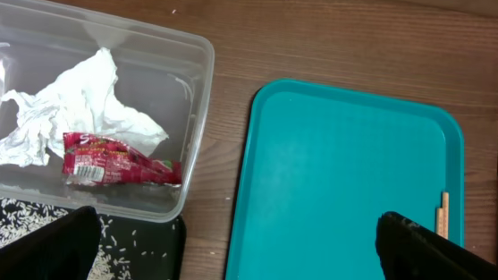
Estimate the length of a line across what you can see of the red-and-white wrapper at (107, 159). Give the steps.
Actual size ≈ 12.2 cm
Edges: (65, 158), (175, 161)
Size in the image = √((175 − 65)² + (161 − 158)²) = 110 px
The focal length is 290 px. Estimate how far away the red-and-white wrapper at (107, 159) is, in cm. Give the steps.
Distance from the camera = focal length × actual size ÷ size in the image = 290 × 12.2 ÷ 110 = 32.2 cm
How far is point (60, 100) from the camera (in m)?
0.337
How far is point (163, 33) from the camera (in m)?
0.297
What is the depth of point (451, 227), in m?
0.385
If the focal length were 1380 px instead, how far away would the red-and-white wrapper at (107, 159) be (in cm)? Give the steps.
Distance from the camera = focal length × actual size ÷ size in the image = 1380 × 12.2 ÷ 110 = 153.1 cm
